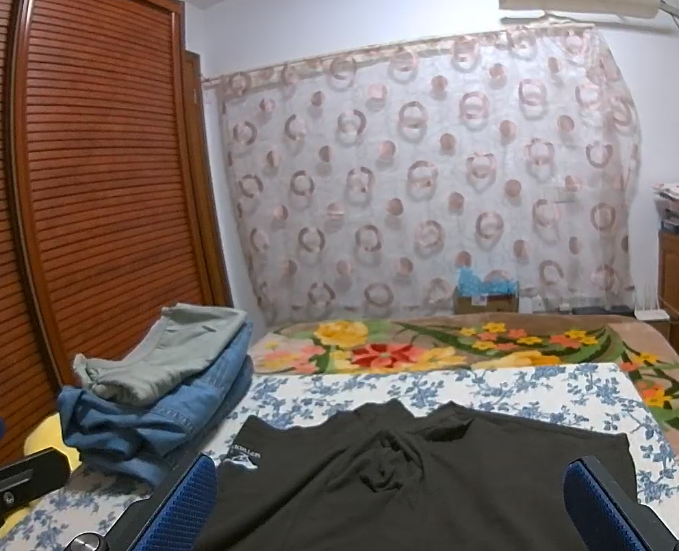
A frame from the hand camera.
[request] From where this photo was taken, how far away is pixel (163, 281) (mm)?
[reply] About 1288mm.
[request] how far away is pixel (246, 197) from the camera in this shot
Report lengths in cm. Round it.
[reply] About 244cm.
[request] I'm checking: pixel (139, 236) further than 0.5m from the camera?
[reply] Yes.
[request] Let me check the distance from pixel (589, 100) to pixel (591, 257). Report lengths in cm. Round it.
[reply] About 84cm.
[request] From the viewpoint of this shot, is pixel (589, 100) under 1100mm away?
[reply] No.
